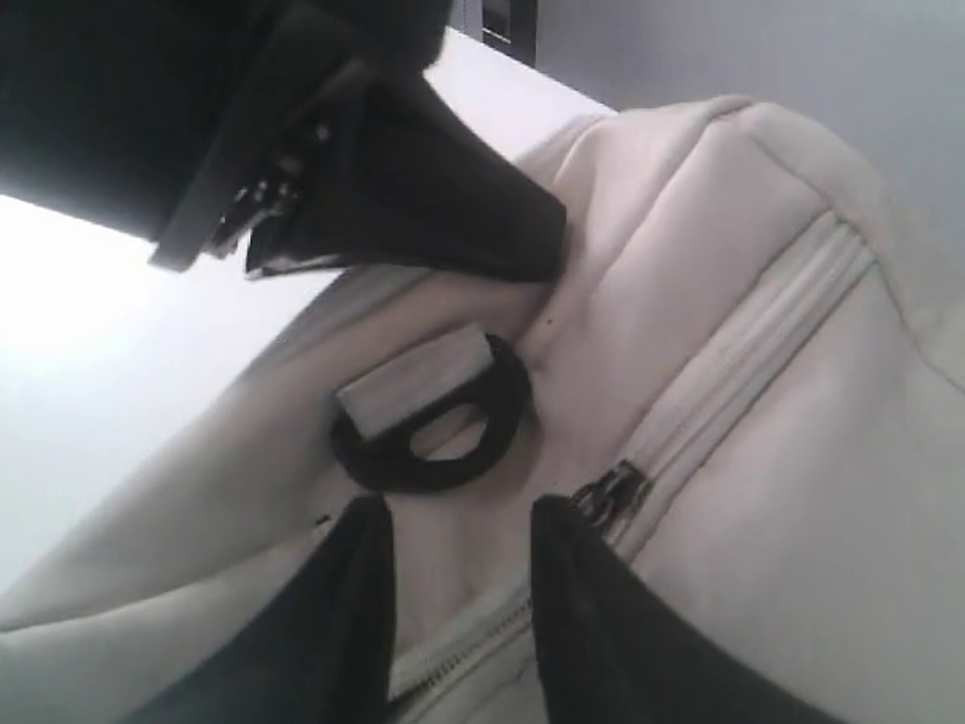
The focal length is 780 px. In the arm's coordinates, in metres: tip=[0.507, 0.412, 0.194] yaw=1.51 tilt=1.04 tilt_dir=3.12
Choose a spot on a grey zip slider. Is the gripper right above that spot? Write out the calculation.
Grey zip slider: at (613, 496)
Spot straight below the gripper: (459, 665)
Offset right in the image ≈ 0.033 m
Offset up in the image ≈ 0.031 m
Image right, in the arm's axes = (cos(yaw), sin(yaw)) = (cos(1.51), sin(1.51)) = (0.061, 0.998)
Image up, in the arm's axes = (-sin(yaw), cos(yaw)) = (-0.998, 0.061)
Move = offset right × image right + offset up × image up = 0.033 × (0.061, 0.998) + 0.031 × (-0.998, 0.061) = (-0.029, 0.035) m
Target = tip + move = (0.507, 0.412) + (-0.029, 0.035) = (0.478, 0.447) m
Length of the move = √((-0.029)² + 0.035²) = 0.045 m
Lined up (within 0.02 m)? 0.045 ≥ 0.02, so no
